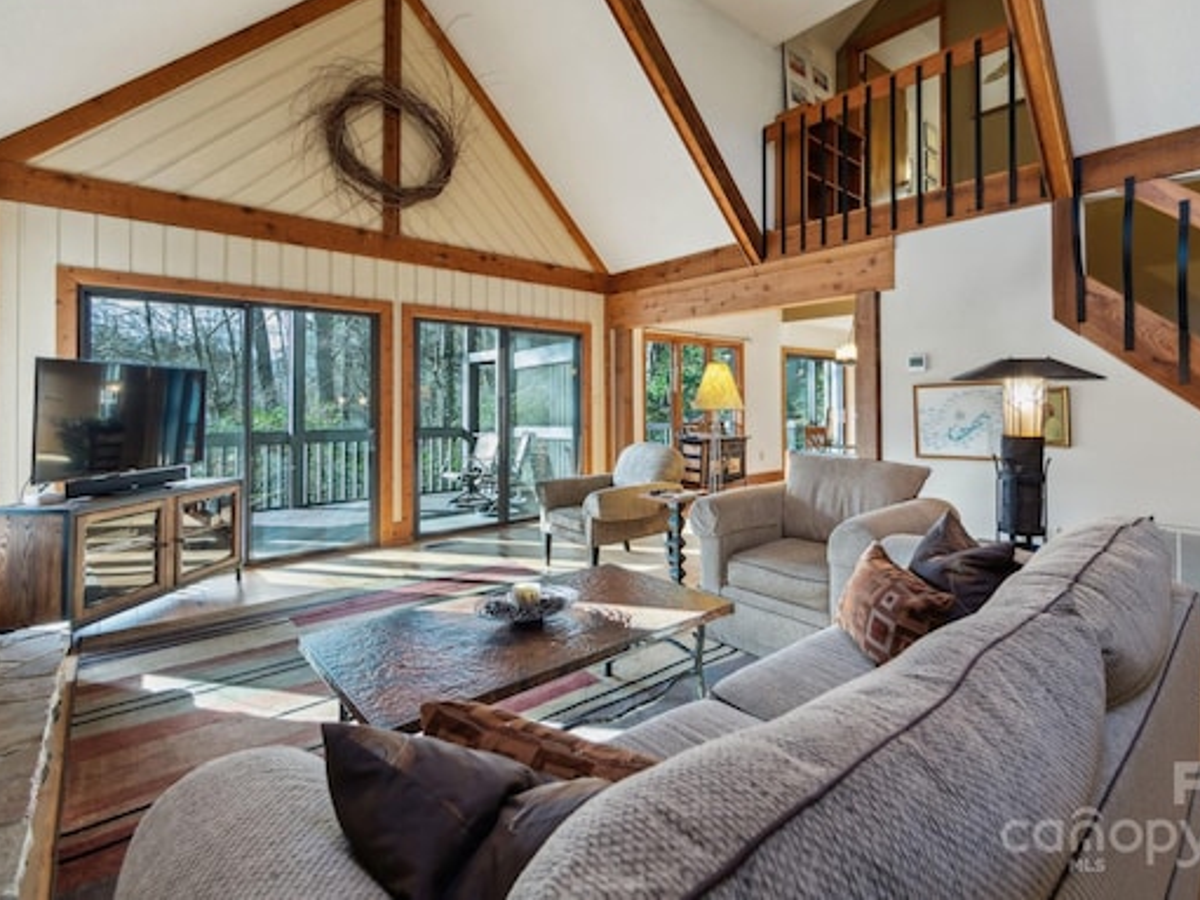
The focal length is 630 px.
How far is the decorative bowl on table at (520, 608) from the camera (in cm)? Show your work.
Edges: (480, 605), (568, 605)
Physical span ≈ 31.4 cm
Apparent span = 568 - 480 = 88 px
Distance from the camera = focal length * physical span / apparent span = 630 * 31.4 / 88 = 224.8 cm
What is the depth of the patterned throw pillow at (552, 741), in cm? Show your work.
Edges: (421, 707), (631, 775)
Physical span ≈ 32.8 cm
Apparent span = sqrt((631 - 421)^2 + (775 - 707)^2) = 221 px
Distance from the camera = focal length * physical span / apparent span = 630 * 32.8 / 221 = 93.5 cm
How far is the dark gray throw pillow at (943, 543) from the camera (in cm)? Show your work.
Edges: (907, 568), (977, 542)
Physical span ≈ 23.7 cm
Apparent span = sqrt((977 - 907)^2 + (568 - 542)^2) = 75 px
Distance from the camera = focal length * physical span / apparent span = 630 * 23.7 / 75 = 199.1 cm
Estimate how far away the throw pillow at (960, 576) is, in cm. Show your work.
Edges: (923, 580), (1014, 546)
Physical span ≈ 26.7 cm
Apparent span = sqrt((1014 - 923)^2 + (580 - 546)^2) = 97 px
Distance from the camera = focal length * physical span / apparent span = 630 * 26.7 / 97 = 173.4 cm
